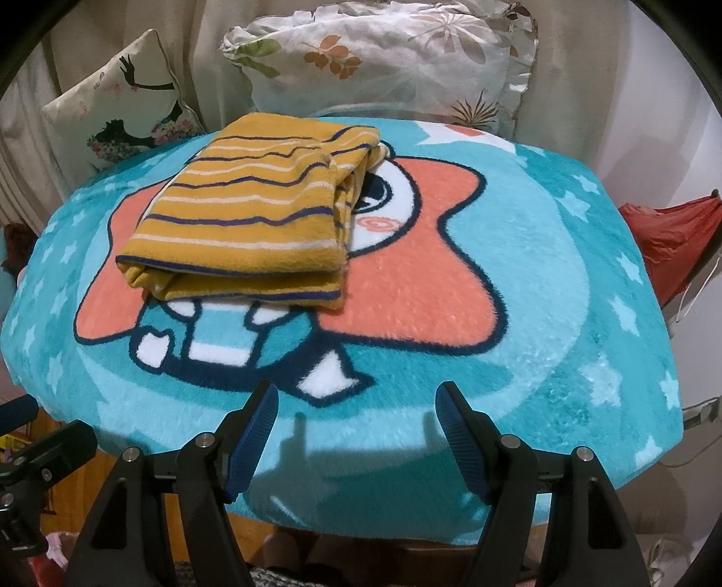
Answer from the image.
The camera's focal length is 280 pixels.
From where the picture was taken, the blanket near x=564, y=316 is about 182 mm away.
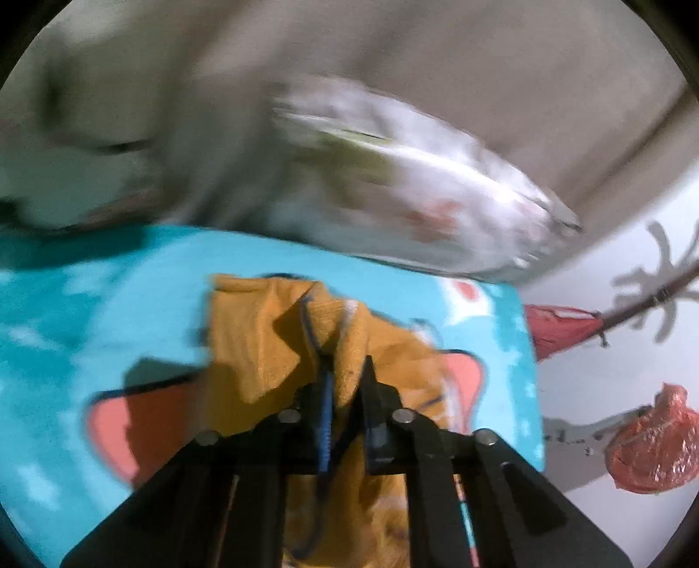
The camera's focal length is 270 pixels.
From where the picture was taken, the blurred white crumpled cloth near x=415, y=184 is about 221 mm away.
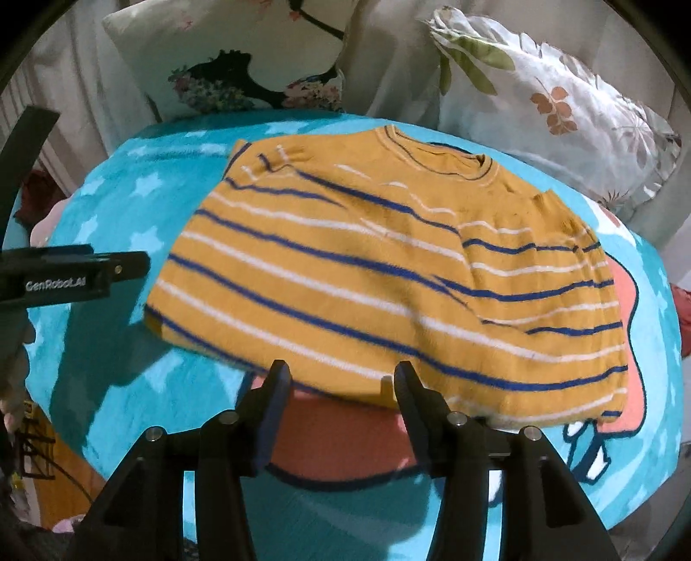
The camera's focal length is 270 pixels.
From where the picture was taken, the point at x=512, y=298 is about 159 mm away.
